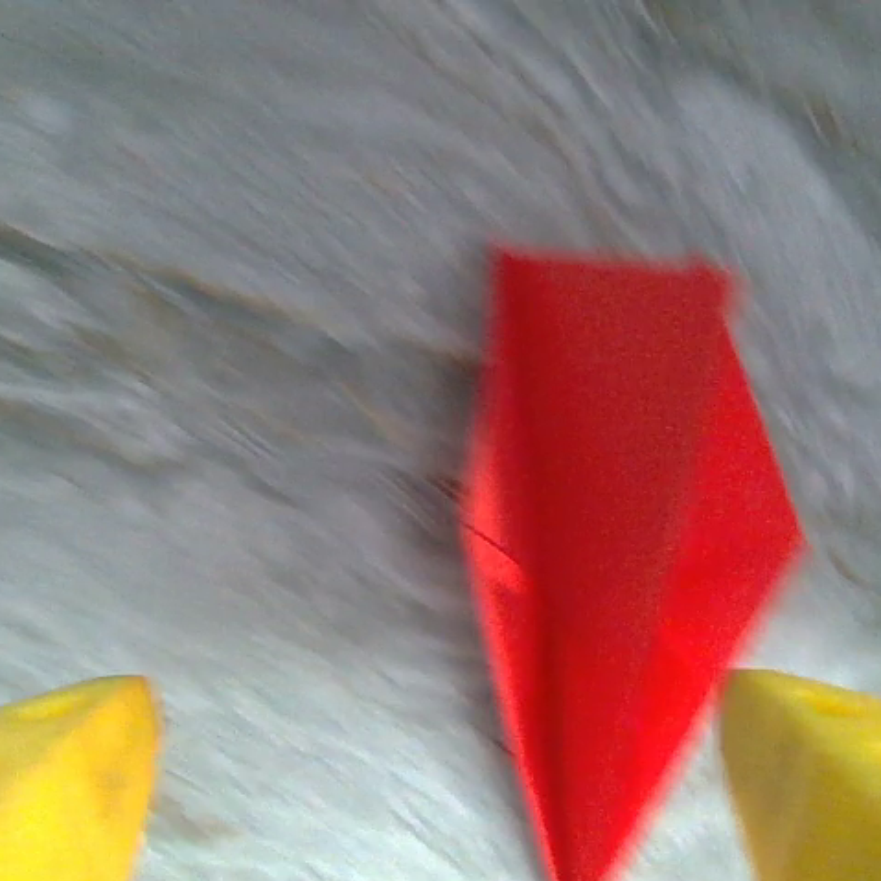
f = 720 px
Prompt: Is the pointing axis of your fingers within 3 cm of the red paper seen at <633, 534>?
[A] No
[B] Yes
Response: [A]

Prompt: How much further along its pointing direction must the tool tip go to reach the level of the red paper seen at <633, 534>?
[A] 9 cm
[B] 4 cm
[C] 6 cm
Response: [A]

